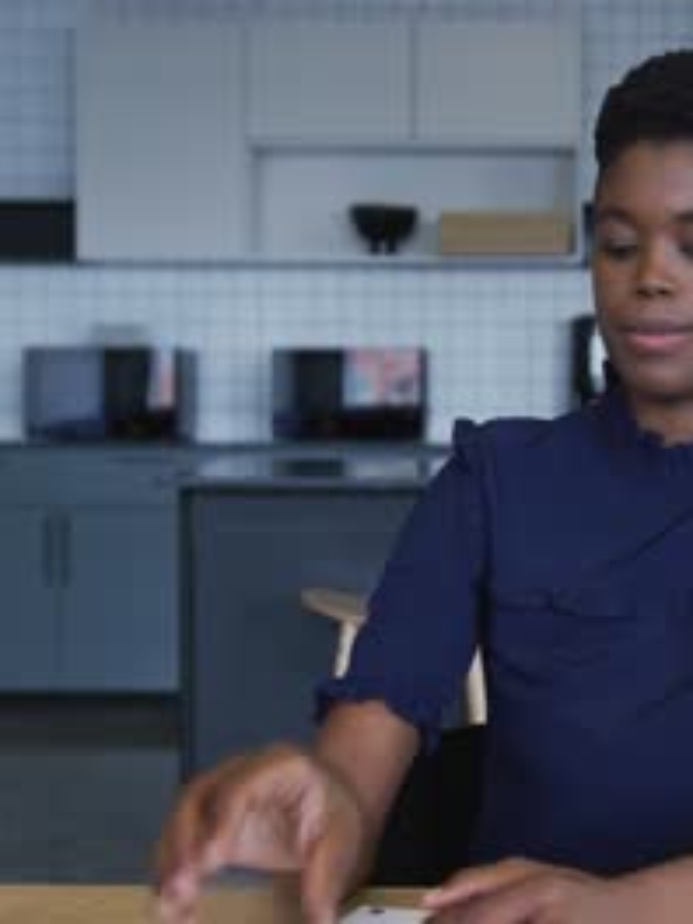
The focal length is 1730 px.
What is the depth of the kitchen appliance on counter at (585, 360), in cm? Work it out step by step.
Endpoints: (584, 313), (584, 406)
Actual size ≈ 32.9 cm
Apparent size = 406 − 313 = 93 px
Distance = focal length × actual size / apparent size = 1730 × 32.9 / 93 = 612.0 cm
